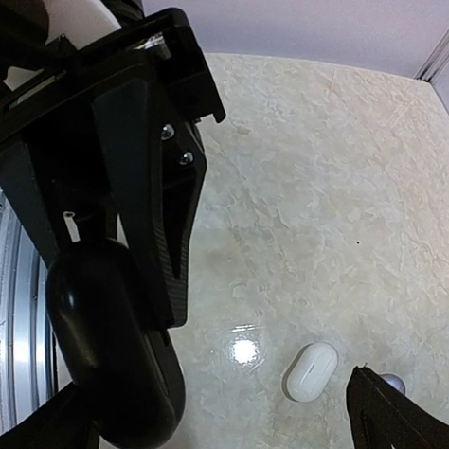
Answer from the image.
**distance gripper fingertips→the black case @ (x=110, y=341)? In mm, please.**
41 mm

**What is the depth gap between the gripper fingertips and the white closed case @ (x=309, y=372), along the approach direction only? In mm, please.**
142 mm

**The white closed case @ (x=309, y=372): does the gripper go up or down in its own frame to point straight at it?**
down

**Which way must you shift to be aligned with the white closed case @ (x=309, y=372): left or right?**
right

